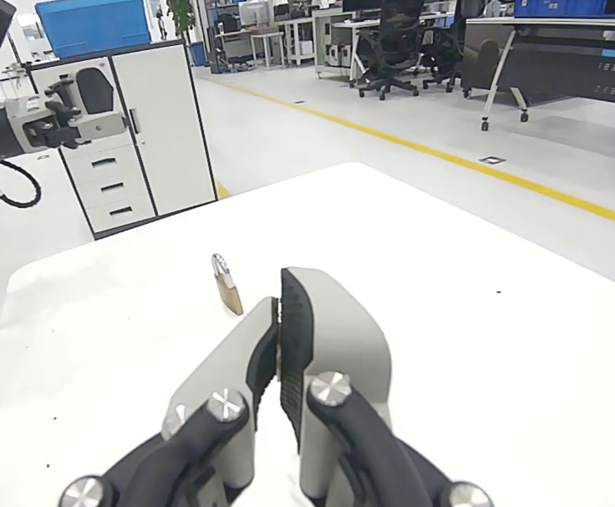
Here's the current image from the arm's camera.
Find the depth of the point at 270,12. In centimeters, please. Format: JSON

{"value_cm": 635.7}

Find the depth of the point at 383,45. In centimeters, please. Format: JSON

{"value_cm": 526.4}

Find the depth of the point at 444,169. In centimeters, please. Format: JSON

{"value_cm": 288.7}

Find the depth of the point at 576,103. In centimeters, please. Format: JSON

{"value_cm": 400.0}

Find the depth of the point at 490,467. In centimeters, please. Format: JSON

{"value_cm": 25.4}

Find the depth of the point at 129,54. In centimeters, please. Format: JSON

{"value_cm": 201.2}

